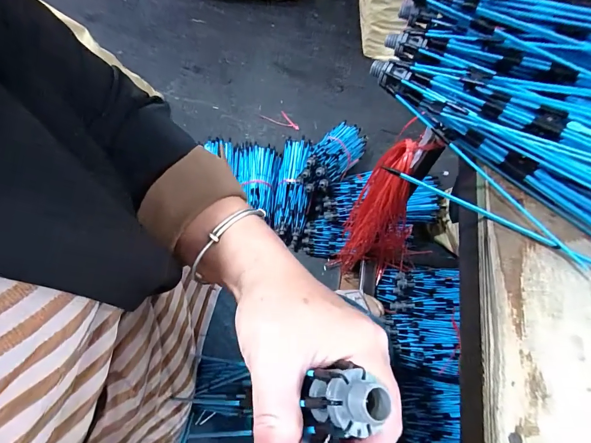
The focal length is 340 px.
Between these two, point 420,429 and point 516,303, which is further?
point 420,429

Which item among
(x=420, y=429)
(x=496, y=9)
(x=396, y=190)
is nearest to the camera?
(x=496, y=9)

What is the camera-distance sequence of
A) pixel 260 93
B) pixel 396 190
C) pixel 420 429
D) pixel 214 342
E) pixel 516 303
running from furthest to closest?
1. pixel 260 93
2. pixel 420 429
3. pixel 396 190
4. pixel 214 342
5. pixel 516 303

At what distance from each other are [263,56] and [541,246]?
1421mm

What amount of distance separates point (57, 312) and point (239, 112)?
141.9cm

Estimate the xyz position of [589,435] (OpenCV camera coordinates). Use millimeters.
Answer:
(186, 136, 218)

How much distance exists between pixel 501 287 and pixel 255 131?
1.207m

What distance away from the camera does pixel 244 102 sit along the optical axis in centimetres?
146.7

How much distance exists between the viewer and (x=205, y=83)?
1.540 metres

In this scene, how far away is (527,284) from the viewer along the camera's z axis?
254mm

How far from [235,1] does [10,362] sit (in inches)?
74.76

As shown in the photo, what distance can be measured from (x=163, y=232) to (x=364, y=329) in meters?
0.127

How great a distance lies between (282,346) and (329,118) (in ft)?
4.086

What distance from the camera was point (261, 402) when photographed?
0.147 meters

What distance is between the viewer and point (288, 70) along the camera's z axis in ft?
4.680

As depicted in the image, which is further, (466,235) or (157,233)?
(466,235)

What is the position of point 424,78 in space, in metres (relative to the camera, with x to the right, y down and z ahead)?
(0.109, -0.121, 0.290)

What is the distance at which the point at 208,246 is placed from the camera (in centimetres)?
20.5

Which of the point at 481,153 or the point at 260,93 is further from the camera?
the point at 260,93

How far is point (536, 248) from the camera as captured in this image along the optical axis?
0.873 feet

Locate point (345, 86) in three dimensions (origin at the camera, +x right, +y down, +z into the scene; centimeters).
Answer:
(19.2, -52.4, 132.9)

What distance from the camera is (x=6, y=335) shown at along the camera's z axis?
0.128m

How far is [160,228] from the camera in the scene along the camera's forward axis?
20.6 cm
